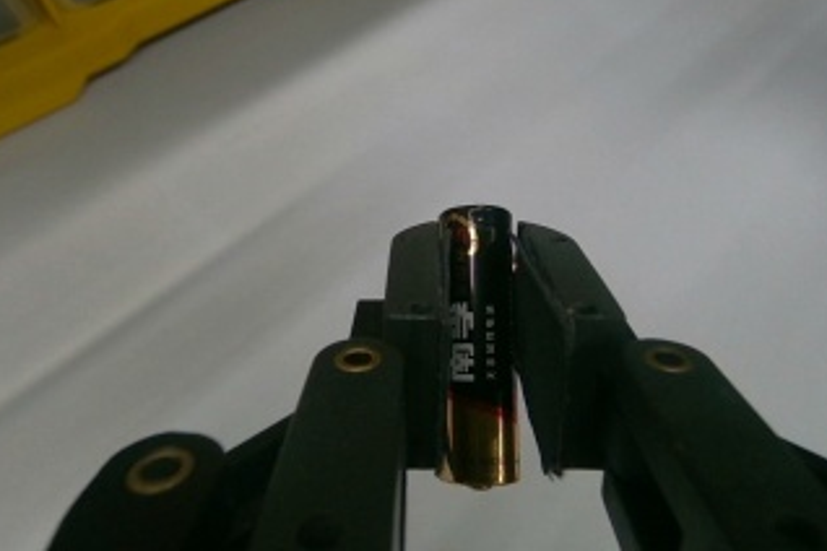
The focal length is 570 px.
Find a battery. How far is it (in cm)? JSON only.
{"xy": [477, 463], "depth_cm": 8.6}
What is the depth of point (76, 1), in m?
0.21
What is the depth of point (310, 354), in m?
0.18
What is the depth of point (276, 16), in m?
0.25
